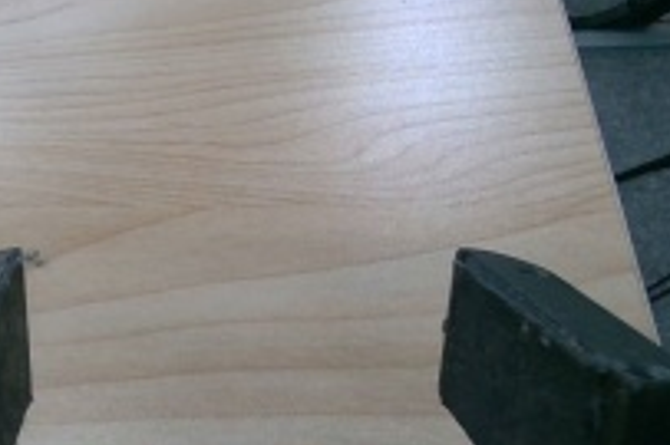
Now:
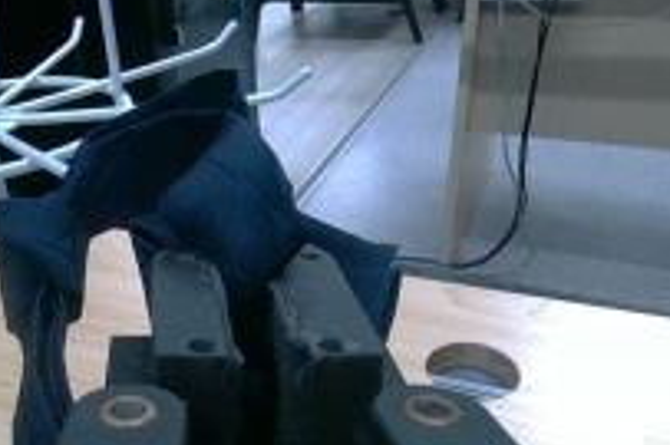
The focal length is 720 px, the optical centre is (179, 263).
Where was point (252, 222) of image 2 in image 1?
moved
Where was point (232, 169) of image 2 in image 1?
moved
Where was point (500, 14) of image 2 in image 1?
out of view
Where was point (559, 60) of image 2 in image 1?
out of view
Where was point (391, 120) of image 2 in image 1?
out of view
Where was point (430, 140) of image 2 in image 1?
out of view
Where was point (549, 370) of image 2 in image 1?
out of view
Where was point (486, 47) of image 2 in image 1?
out of view
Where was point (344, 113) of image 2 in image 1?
out of view
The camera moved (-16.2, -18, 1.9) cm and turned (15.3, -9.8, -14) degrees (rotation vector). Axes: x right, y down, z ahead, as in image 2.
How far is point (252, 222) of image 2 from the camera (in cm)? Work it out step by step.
Match in image 1: it moved, so can't triangulate
Depth by eye ≈ 10.0 cm
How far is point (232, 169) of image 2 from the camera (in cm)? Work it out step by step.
Match in image 1: it moved, so can't triangulate
Depth by eye ≈ 10.4 cm
